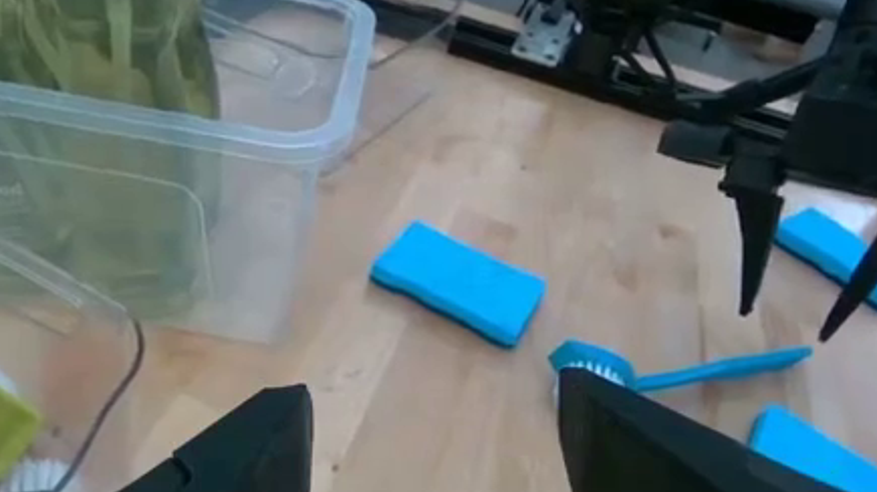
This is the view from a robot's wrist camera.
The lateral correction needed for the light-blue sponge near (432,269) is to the right.
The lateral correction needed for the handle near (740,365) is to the right.
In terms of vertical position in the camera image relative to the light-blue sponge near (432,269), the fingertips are further down.
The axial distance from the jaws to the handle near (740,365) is 274 millimeters.
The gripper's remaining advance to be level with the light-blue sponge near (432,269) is 313 millimeters.
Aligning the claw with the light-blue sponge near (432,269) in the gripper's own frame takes 31 millimeters right and 86 millimeters down.
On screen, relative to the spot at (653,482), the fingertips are higher.
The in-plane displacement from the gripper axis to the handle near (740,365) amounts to 226 millimeters right and 138 millimeters down.
